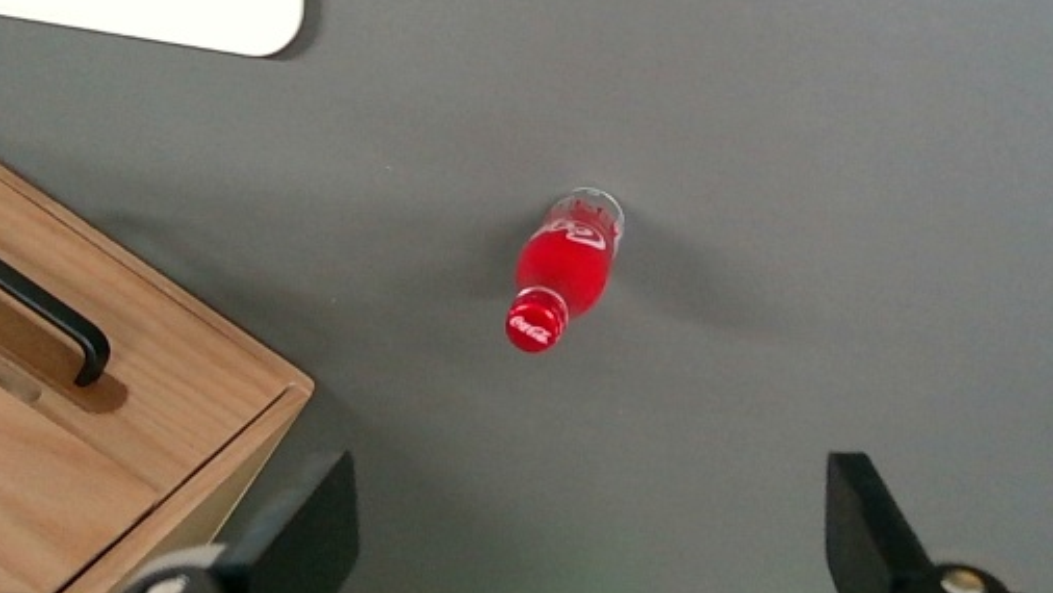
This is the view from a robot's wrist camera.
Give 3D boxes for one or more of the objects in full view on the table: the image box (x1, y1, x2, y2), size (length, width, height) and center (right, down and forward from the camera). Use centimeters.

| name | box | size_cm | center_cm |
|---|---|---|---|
| red soda bottle | [506, 187, 624, 352] | [4.8, 3.7, 19.3] | [2.8, -2.8, 47.8] |

